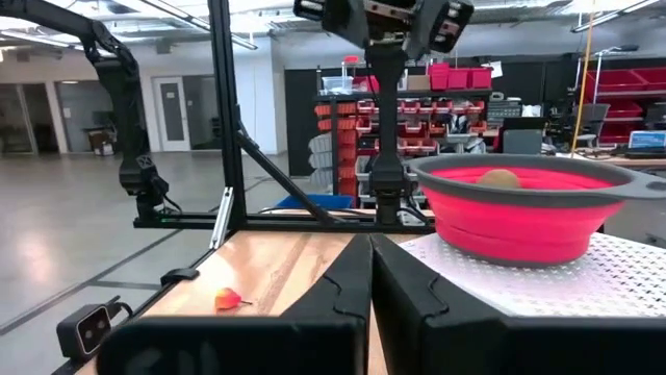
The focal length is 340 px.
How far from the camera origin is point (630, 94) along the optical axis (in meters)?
4.08

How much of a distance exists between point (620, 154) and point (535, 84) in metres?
2.69

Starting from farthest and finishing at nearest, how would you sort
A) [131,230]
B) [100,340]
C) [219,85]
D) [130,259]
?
[131,230] > [130,259] > [219,85] > [100,340]

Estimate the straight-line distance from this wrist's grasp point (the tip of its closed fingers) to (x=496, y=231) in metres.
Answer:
0.22

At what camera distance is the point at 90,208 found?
3.93 meters

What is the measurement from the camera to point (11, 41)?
16.117 ft

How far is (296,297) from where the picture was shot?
52.0 centimetres

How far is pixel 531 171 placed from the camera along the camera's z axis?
0.40m

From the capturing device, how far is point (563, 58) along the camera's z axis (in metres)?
4.32

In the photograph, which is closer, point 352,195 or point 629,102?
point 352,195

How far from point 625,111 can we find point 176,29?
6.32 metres

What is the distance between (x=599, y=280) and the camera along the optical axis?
277mm

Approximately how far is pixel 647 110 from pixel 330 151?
414.4 centimetres

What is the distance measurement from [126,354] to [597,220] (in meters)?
0.33

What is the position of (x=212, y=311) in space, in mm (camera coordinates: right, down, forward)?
(-176, 178, 484)

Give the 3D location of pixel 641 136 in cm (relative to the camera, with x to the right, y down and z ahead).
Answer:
(202.6, -34.3, 219.3)

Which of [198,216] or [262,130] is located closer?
[198,216]

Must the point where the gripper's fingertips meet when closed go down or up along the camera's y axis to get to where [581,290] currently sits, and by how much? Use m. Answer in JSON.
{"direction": "down", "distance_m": 0.062}

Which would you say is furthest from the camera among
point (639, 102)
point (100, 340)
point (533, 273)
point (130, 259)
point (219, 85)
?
point (639, 102)

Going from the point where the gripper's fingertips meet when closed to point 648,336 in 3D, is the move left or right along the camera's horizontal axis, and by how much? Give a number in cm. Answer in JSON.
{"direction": "right", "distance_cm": 2.1}

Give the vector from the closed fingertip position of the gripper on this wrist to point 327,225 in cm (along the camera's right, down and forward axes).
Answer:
(-2.7, 6.6, 67.4)

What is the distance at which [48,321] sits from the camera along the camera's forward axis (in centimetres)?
184.9

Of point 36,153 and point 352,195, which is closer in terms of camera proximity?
point 352,195

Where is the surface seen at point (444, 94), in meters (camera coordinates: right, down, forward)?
(0.719, -0.616, 2.182)

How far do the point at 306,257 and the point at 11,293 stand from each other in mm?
2579

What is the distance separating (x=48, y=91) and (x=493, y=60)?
6.71m

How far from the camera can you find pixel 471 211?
0.29 meters
